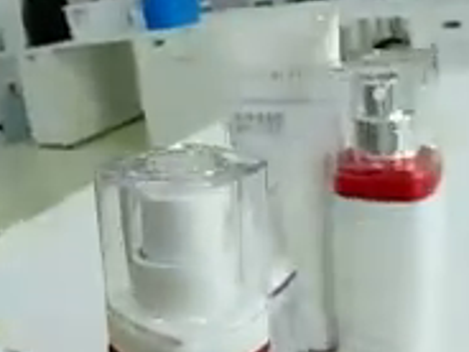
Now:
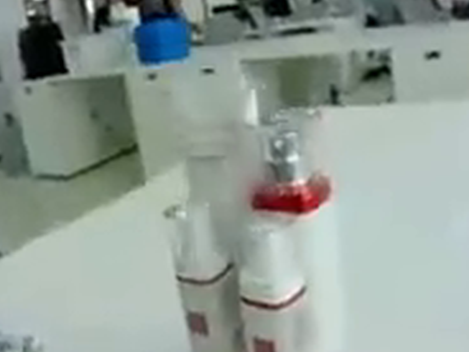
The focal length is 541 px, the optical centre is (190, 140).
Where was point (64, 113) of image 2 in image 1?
[69, 81]
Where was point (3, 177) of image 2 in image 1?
[5, 146]
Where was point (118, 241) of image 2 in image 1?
hidden
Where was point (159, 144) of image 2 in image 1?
[165, 112]
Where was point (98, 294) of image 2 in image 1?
[100, 290]
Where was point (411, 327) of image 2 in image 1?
out of view
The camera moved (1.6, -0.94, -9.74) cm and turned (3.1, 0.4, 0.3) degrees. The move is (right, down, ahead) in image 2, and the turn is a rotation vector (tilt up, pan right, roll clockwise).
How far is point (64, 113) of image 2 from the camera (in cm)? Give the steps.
In image 1: (69, 81)
Lens distortion: small
Without the rotation = (69, 81) rotated by (-3.1, -0.4, -0.3) degrees = (65, 111)
Parallax in y = 111 - 113 = -2 px, too small to triangulate
Depth by eye ≈ 374.5 cm
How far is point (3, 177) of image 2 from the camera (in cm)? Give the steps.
In image 1: (5, 146)
Lens distortion: too large to triangulate
Depth by eye ≈ 417.3 cm
